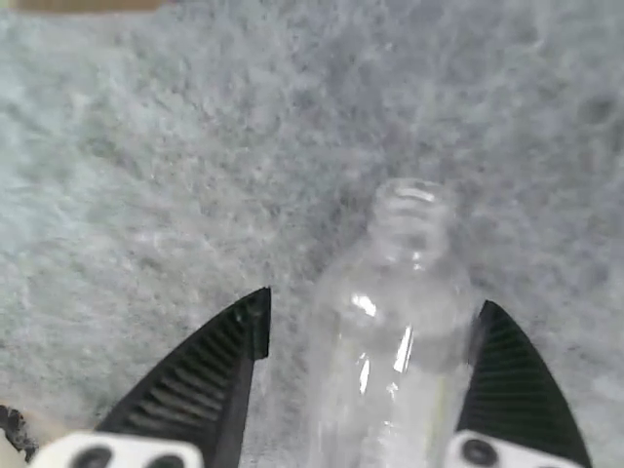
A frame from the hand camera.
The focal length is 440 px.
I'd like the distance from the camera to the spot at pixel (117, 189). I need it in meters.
Approximately 0.126 m
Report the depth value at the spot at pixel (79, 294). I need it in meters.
Approximately 0.142 m
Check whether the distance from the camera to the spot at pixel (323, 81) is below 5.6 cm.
No
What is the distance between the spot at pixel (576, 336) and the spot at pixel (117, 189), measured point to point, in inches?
Approximately 5.7 in
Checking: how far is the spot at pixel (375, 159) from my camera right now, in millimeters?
Approximately 117 mm
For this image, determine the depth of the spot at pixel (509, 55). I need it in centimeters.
Approximately 10.5 cm
